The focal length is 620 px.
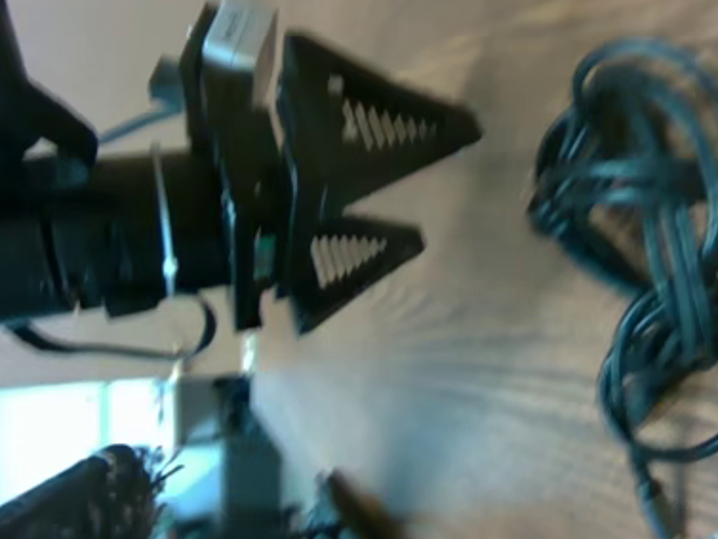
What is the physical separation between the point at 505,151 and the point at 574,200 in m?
0.134

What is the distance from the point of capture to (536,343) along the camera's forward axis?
308mm

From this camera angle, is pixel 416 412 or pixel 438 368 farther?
pixel 416 412

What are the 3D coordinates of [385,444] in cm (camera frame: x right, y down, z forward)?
(2.3, 13.7, 49.1)

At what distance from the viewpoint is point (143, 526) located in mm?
96

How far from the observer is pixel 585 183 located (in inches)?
7.70

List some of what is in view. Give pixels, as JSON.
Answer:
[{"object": "cables", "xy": [661, 240]}]

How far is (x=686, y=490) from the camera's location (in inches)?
8.72

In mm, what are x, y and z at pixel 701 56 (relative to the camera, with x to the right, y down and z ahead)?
(126, -79, 210)

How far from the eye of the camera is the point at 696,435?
217 millimetres

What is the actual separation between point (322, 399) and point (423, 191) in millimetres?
292

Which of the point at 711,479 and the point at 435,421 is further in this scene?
the point at 435,421

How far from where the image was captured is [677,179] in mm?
173

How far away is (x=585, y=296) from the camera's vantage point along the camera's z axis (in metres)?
0.273

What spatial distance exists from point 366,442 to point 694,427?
34.1 centimetres

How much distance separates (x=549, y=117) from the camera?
0.294 metres

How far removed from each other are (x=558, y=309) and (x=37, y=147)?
0.224m

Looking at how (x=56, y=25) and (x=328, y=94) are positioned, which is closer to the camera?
(x=328, y=94)
